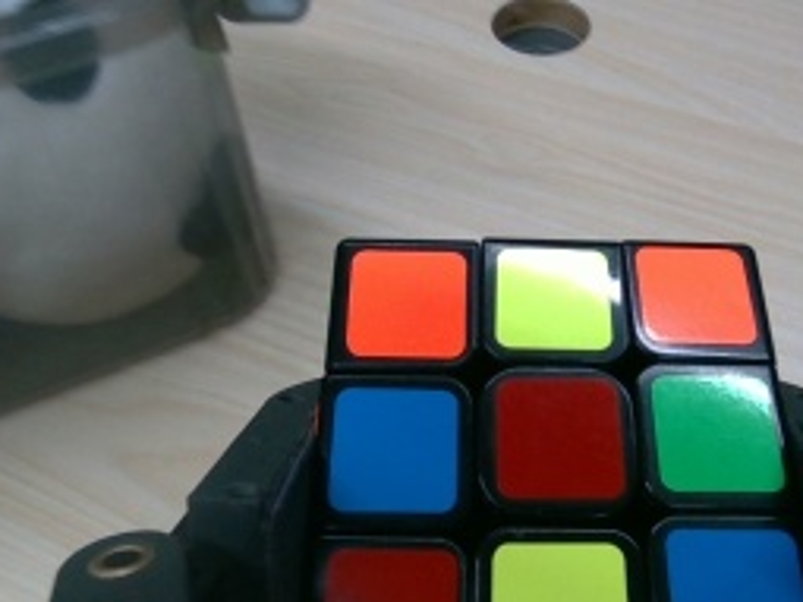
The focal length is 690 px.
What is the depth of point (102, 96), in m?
0.158
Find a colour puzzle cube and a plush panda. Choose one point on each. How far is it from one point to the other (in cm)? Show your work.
Colour puzzle cube: at (558, 556), depth ~ 7.9 cm
Plush panda: at (17, 215), depth ~ 17.4 cm
Offset in the image plane ~ 14.1 cm
Depth offset = 17.4 - 7.9 = 9.5 cm
Straight-line distance = sqrt(offset in the image plane**2 + depth offset**2) = sqrt(14.1**2 + 9.5**2) = 17.0 cm
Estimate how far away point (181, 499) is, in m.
0.221
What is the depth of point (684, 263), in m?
0.095
